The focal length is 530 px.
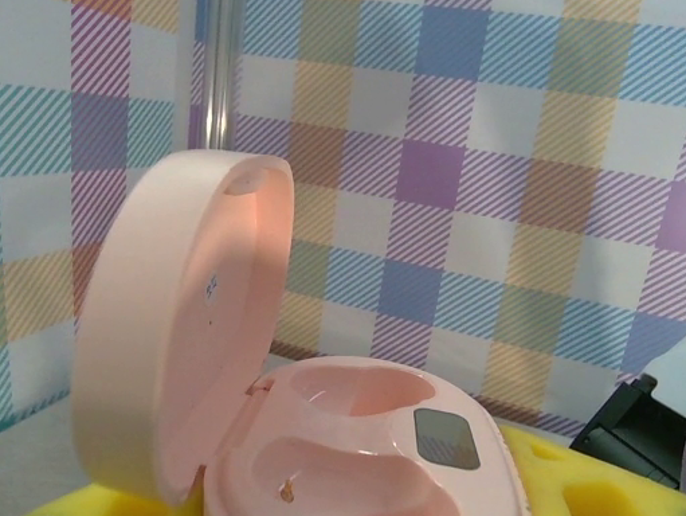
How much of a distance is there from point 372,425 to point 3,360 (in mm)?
617

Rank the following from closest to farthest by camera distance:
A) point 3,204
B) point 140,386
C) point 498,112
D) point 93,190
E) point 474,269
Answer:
1. point 140,386
2. point 3,204
3. point 93,190
4. point 498,112
5. point 474,269

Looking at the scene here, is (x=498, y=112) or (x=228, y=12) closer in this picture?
(x=498, y=112)

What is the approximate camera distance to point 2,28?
498mm

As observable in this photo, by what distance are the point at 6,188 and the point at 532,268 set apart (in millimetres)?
634

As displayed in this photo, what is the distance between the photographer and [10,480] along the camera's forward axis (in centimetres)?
48.4

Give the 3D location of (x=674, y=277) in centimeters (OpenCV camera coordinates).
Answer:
(43.2, 2.5, 66.5)

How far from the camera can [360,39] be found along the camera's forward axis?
0.740m

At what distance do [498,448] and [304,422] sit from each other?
0.090ft

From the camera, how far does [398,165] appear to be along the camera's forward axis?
0.759m

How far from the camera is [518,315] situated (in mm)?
742

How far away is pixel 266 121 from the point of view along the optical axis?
812 millimetres

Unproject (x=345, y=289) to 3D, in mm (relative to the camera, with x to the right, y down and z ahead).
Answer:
(5, 49, 824)

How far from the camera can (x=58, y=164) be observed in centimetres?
58.7

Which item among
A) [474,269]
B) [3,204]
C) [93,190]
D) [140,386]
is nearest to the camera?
[140,386]

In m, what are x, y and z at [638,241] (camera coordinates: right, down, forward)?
(0.387, -0.022, 0.672)

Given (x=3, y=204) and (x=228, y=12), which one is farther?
(x=228, y=12)

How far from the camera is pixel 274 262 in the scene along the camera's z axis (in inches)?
3.88

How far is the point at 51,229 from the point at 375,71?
1.508 ft

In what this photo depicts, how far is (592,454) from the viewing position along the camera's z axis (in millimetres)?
241

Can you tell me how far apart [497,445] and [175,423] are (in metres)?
0.043

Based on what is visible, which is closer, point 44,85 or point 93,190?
point 44,85

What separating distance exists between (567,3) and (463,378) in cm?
52.7
